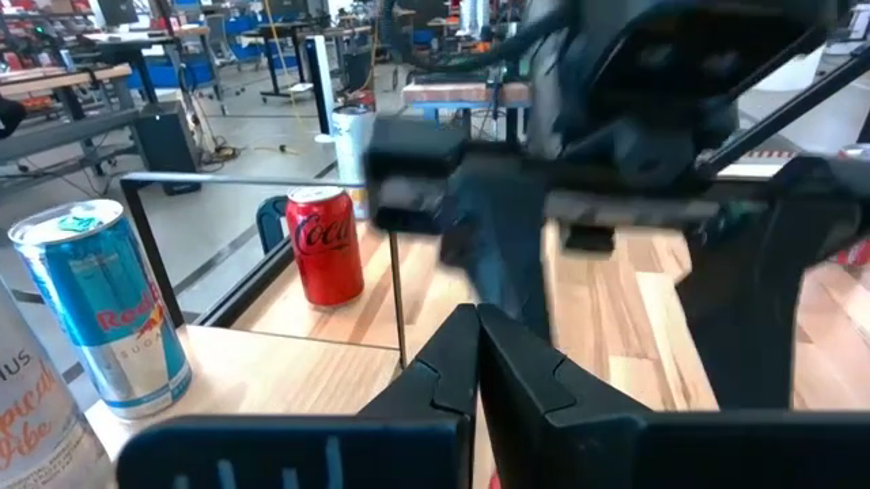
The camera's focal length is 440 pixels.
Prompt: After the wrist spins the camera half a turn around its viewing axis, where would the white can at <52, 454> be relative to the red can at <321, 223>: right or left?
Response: right

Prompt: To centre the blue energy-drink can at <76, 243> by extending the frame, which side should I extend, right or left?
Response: left

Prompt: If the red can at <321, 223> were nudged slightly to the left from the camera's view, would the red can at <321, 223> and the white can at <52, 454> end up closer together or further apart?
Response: closer together

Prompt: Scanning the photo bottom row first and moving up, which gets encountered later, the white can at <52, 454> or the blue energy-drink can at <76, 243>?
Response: the blue energy-drink can

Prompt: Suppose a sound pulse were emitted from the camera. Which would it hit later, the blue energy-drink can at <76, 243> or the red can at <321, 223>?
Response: the red can

